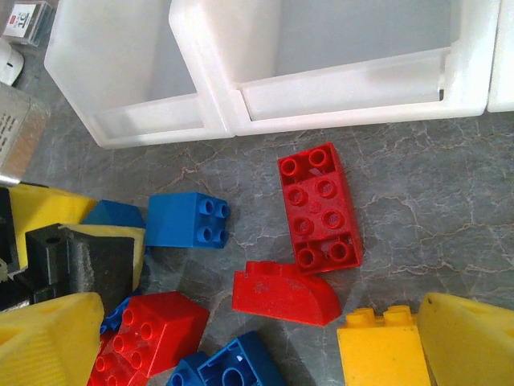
> Interpolating halfway from the red lego at (271, 289) toward the blue lego at (186, 220), is the new point to the left or right of where you started?
A) left
B) right
A
> If the blue brick at (108, 212) were turned to face toward the blue lego at (186, 220), which way would it face in the image, left or right?
A) right
B) left
A
> Stretching a string straight from the camera to each, which of the red lego at (271, 289) or the blue brick at (108, 212) needs more string?
A) the blue brick
B) the red lego
A
> Which direction, right or left, should a viewer glance to move from the red lego at (271, 289) over to the blue brick at (108, 212) in this picture?
A) right
B) left
B
